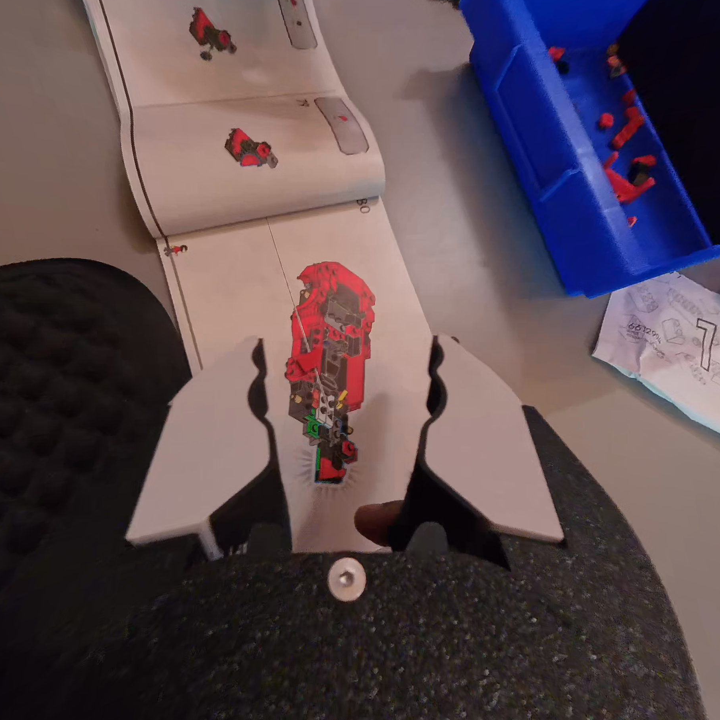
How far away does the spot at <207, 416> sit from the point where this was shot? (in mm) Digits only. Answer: 84
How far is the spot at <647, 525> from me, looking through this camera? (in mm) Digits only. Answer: 187
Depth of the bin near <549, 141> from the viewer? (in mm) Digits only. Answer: 170
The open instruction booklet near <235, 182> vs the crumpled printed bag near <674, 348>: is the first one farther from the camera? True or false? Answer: false
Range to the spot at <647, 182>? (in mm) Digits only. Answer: 211
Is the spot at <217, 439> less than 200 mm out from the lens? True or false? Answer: true
